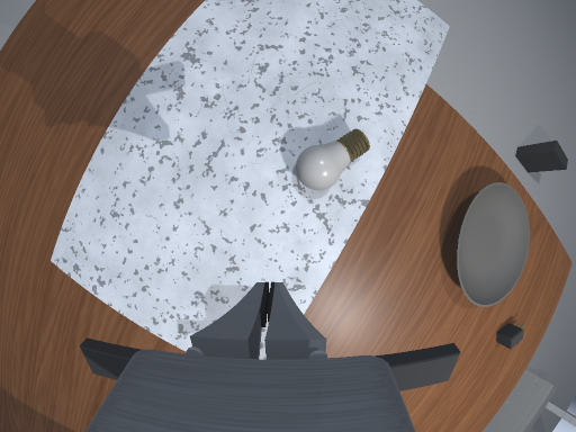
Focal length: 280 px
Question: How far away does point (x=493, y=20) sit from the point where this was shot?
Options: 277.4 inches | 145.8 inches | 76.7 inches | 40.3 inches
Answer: 40.3 inches

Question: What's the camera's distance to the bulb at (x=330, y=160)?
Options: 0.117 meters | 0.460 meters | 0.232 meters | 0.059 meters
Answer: 0.232 meters

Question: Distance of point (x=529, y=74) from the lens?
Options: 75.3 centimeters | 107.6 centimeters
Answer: 107.6 centimeters

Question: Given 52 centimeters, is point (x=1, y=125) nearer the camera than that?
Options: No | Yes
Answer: Yes

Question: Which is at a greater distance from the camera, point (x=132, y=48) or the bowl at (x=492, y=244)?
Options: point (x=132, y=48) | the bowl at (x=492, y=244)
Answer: the bowl at (x=492, y=244)

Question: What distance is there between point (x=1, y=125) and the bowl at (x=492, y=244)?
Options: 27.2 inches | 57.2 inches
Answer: 27.2 inches

